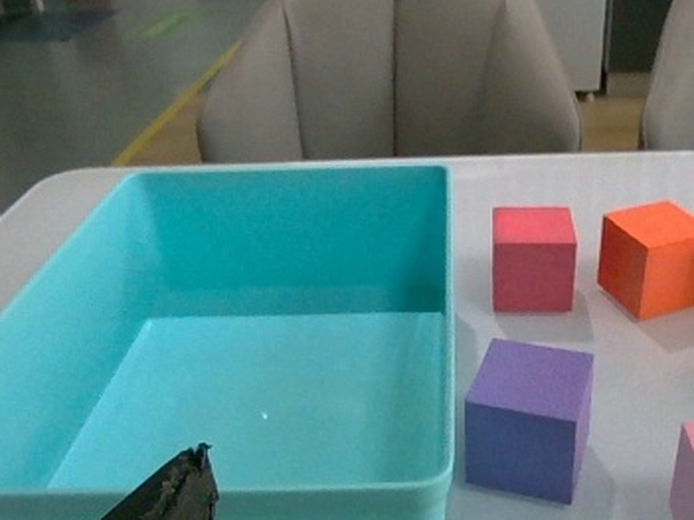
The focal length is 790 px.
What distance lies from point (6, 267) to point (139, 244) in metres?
0.173

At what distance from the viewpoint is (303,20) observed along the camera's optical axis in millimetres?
1040

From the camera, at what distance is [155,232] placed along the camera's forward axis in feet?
1.984

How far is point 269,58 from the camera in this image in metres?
1.026

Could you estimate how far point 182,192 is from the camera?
589 mm

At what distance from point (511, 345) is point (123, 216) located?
0.292 metres

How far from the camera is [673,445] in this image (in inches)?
17.17

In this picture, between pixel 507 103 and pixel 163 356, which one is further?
pixel 507 103

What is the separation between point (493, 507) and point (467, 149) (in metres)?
0.696

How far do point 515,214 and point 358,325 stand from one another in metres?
0.140

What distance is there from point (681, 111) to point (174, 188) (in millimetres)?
626

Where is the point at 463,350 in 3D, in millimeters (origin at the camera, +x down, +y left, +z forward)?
(63, -81, 538)

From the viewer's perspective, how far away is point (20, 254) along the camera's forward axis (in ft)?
2.354

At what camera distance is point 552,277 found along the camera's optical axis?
1.800ft

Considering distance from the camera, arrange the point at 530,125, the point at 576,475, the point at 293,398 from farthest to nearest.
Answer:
the point at 530,125 > the point at 293,398 > the point at 576,475

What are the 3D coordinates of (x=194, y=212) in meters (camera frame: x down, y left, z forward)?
(-0.035, 0.110, 0.596)

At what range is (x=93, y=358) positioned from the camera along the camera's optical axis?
51.5 centimetres

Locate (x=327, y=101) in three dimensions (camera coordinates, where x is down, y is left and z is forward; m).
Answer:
(-0.209, 0.024, 1.058)

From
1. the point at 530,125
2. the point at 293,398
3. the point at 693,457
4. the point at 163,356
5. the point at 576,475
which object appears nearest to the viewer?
the point at 693,457

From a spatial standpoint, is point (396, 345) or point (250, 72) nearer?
point (396, 345)

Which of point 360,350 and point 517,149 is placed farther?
point 517,149

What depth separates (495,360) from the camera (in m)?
0.418

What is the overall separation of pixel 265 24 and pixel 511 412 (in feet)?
2.537
